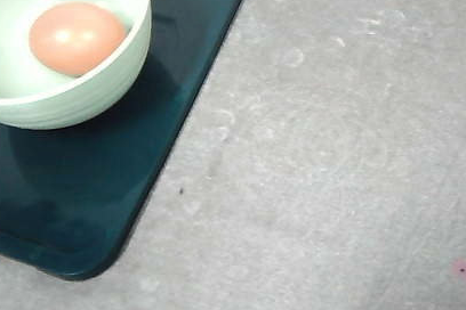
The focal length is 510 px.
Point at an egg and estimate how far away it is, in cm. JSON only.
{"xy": [74, 35], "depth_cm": 30.8}
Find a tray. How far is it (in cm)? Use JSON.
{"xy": [49, 200], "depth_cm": 30.7}
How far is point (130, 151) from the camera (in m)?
0.316
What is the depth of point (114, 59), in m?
0.272
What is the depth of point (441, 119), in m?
0.304
